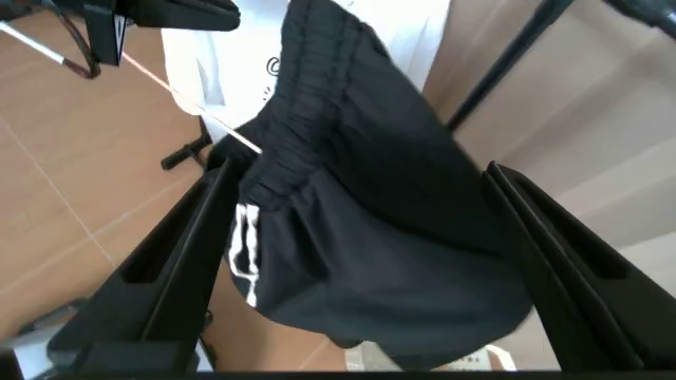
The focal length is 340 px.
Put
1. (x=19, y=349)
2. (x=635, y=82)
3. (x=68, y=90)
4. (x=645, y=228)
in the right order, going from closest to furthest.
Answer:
1. (x=635, y=82)
2. (x=645, y=228)
3. (x=19, y=349)
4. (x=68, y=90)

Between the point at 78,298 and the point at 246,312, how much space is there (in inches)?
21.46

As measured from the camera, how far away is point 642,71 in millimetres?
527

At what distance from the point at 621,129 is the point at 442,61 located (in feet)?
1.165

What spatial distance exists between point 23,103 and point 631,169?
1.954 meters

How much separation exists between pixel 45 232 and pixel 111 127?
47.2 centimetres

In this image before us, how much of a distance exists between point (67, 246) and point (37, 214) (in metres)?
0.166

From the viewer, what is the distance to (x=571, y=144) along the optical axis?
0.659m

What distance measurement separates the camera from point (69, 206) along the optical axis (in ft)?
4.078

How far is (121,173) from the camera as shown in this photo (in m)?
1.335

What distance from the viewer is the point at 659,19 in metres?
0.271

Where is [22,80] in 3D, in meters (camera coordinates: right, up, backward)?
(-1.295, 0.459, -1.408)

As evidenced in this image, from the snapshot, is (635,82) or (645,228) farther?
(645,228)

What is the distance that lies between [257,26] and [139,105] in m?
1.154

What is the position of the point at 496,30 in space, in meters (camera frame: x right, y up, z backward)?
(0.301, 0.304, -0.643)

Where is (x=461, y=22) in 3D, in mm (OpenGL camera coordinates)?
(242, 329, -666)

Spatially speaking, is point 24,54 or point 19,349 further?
point 24,54

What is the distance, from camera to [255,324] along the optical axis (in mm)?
1206

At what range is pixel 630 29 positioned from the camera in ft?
1.657

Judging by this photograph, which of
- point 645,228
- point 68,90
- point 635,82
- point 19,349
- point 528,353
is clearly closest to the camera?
point 635,82

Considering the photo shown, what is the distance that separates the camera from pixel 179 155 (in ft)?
4.468

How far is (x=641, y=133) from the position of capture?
55.6cm

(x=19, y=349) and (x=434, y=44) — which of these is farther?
(x=19, y=349)
